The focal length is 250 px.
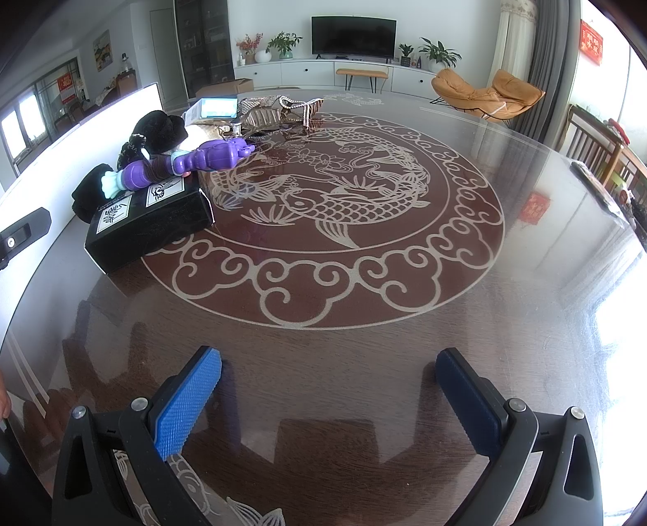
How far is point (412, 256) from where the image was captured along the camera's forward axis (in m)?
0.148

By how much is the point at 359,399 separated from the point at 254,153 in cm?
23.9

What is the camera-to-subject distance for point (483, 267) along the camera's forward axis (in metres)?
0.142

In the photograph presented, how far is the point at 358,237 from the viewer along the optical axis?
6.23 inches

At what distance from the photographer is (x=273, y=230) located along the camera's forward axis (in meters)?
0.164

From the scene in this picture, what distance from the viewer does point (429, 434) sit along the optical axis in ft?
0.276

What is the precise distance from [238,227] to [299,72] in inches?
108.93

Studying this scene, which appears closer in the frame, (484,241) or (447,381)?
(447,381)

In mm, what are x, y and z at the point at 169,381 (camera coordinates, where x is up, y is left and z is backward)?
(-43, 58, -76)

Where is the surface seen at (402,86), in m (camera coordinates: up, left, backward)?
(1.737, -0.761, -1.973)

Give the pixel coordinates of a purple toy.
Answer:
(186, 162)

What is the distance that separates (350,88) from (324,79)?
0.290 meters

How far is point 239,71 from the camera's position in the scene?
86.12 inches

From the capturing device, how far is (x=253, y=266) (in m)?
0.145

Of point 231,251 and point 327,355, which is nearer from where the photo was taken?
point 327,355

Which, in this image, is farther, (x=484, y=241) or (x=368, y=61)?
(x=368, y=61)

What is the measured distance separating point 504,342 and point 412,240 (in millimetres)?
86

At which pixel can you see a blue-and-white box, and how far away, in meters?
(217,108), 0.199 meters

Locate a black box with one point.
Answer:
[149, 220]

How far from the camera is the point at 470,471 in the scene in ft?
0.226
